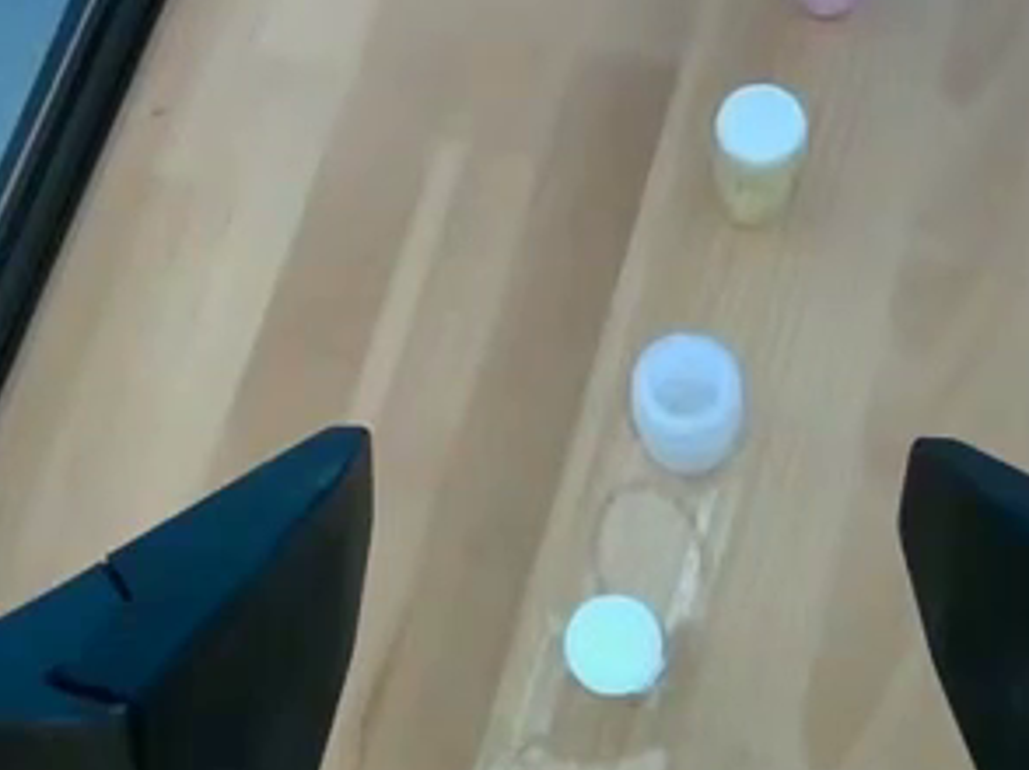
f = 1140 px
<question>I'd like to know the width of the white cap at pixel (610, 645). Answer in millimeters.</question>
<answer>Around 27 millimeters, I'd say.</answer>
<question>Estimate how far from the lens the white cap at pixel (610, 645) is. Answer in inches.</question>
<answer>Around 12.1 inches.</answer>
